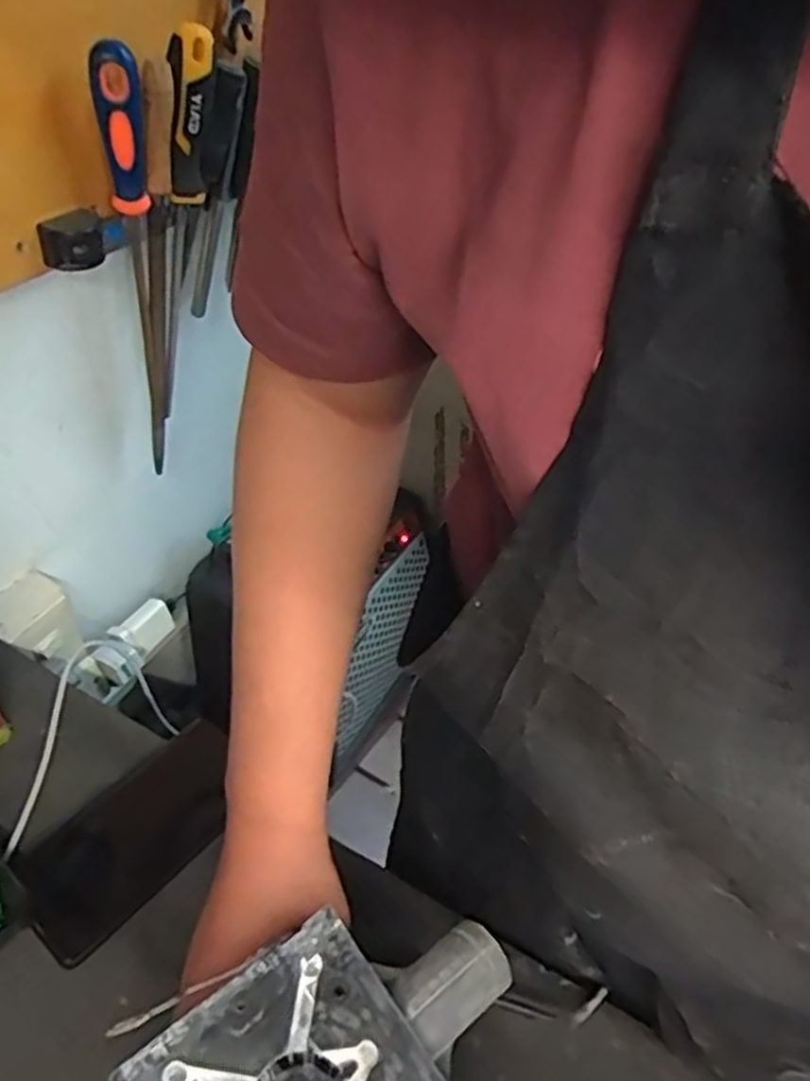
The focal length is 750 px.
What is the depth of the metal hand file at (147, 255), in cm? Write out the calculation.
Edge pixels: (92, 45), (163, 468)
Physical span ≈ 32.9 cm
Span in the image = sqrt((163 - 92)^2 + (468 - 45)^2) = 429 px
Depth = focal length * physical span / span in the image = 750 * 32.9 / 429 = 57.5 cm
